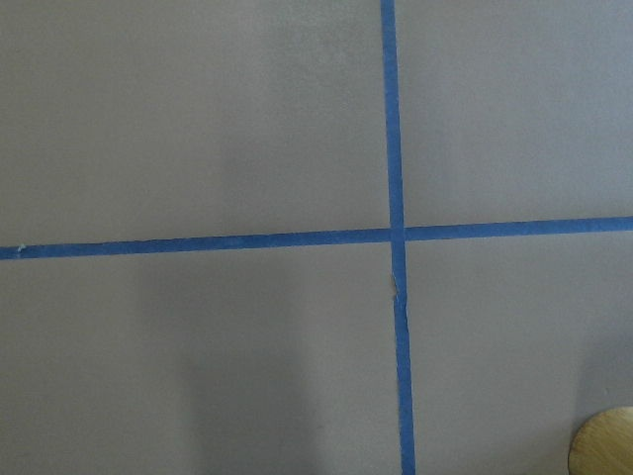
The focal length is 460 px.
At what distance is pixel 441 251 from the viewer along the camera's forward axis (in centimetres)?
33.6

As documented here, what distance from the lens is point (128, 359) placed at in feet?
1.128

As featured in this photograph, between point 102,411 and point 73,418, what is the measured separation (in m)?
0.023

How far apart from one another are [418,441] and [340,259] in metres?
0.144

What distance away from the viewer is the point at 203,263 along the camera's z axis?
1.125ft

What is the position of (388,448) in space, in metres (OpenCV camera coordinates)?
(0.052, 0.156, 0.335)

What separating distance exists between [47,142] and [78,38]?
0.273 feet

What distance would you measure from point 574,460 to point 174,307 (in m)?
0.310

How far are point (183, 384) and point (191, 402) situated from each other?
0.047 feet

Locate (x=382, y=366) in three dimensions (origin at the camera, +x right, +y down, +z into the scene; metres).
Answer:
(0.047, 0.096, 0.336)

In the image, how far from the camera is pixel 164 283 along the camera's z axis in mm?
344

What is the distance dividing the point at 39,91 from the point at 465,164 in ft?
1.077

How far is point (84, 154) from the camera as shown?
34.8 cm

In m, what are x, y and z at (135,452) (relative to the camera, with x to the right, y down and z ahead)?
(-0.137, 0.162, 0.342)

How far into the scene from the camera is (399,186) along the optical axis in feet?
1.110

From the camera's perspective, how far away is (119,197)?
0.346 metres

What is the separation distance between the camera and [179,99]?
0.346 m

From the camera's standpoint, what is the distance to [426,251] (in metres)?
0.337
